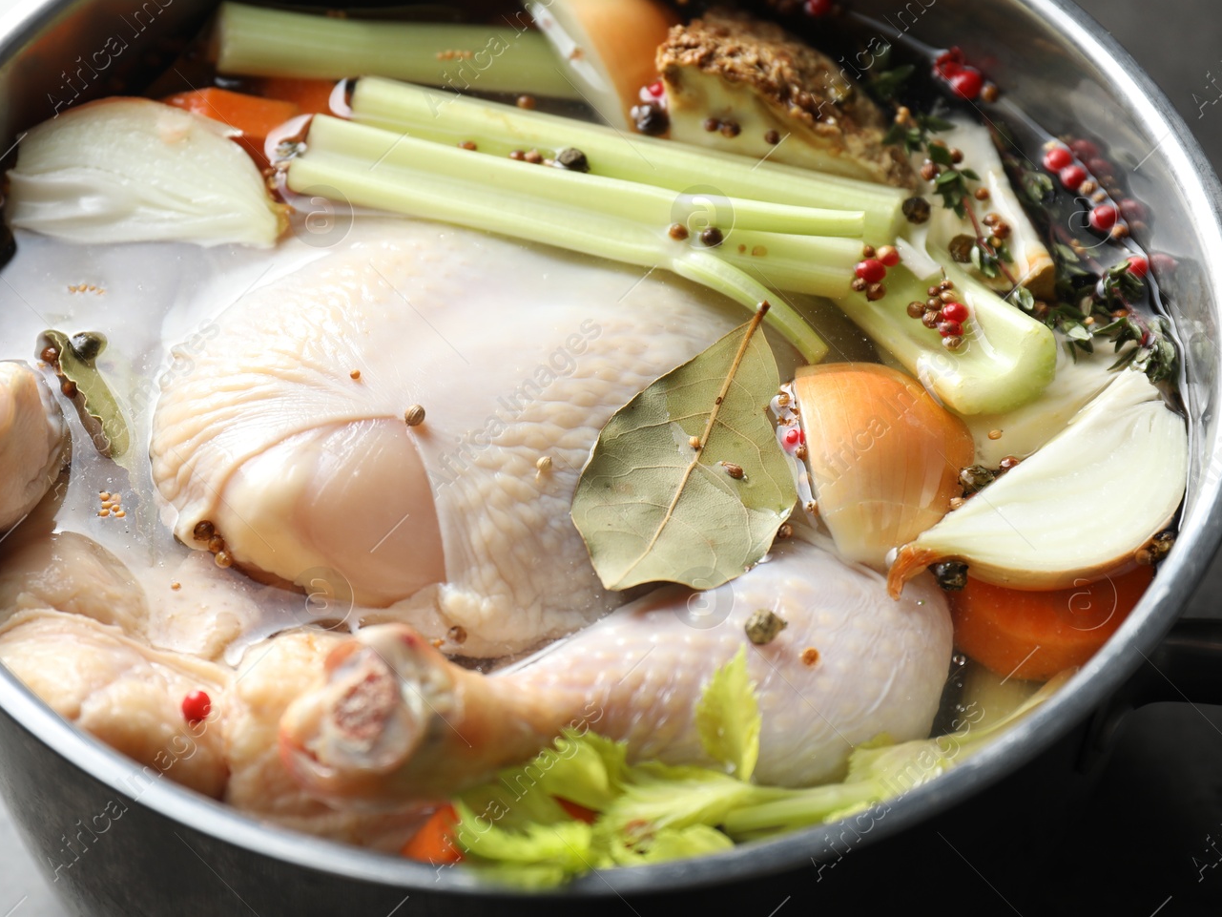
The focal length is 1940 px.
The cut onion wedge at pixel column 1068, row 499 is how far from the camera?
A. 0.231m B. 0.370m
B. 0.370m
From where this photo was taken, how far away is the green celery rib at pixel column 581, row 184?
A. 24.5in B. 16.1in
B. 16.1in
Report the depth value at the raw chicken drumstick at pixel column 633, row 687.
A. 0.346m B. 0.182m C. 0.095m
A. 0.346m
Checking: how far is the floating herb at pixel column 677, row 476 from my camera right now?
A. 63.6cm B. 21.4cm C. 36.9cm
C. 36.9cm
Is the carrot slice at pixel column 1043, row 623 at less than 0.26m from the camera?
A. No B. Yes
A. No
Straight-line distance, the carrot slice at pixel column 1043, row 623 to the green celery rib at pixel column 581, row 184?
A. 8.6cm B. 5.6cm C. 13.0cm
C. 13.0cm
